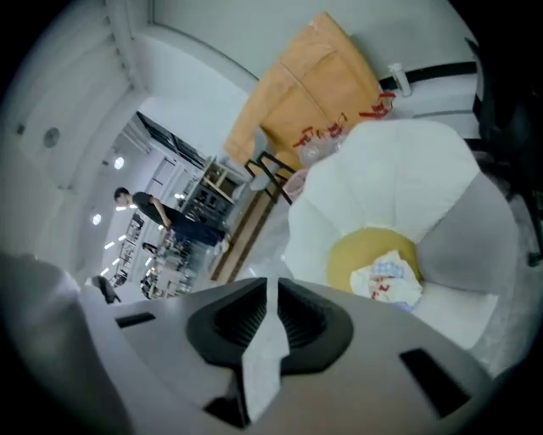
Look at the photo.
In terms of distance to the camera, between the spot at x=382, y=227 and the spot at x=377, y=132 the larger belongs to the spot at x=382, y=227.
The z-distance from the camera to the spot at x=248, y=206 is 1658 mm.
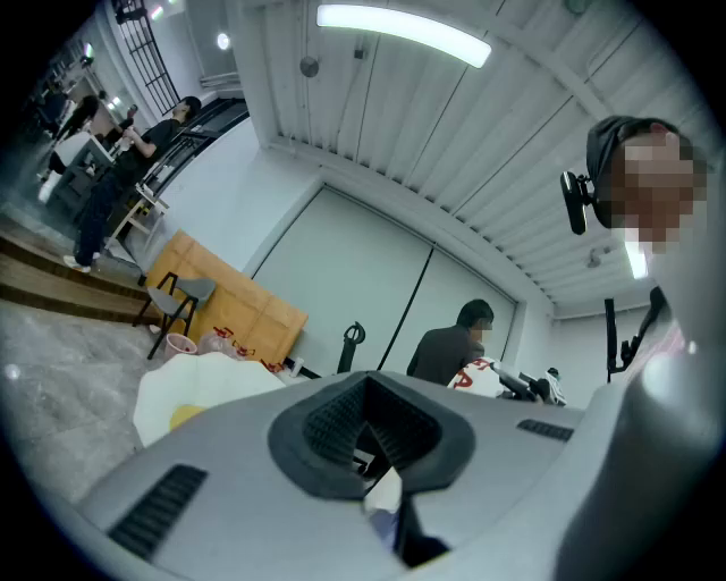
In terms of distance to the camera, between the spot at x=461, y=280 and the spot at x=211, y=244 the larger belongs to the spot at x=461, y=280.
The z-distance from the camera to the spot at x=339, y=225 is 1896 mm.
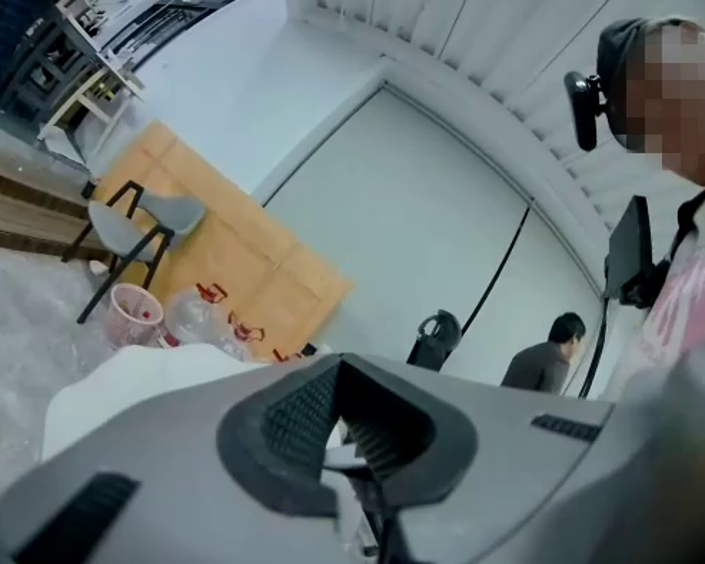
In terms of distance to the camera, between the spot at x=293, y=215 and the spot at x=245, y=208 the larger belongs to the spot at x=293, y=215.
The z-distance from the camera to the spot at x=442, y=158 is 1411 mm.
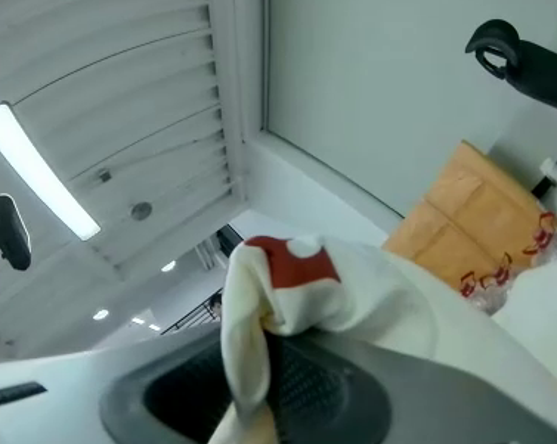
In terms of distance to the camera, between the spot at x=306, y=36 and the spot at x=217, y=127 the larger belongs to the spot at x=217, y=127.
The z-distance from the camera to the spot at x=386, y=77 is 1051 mm.
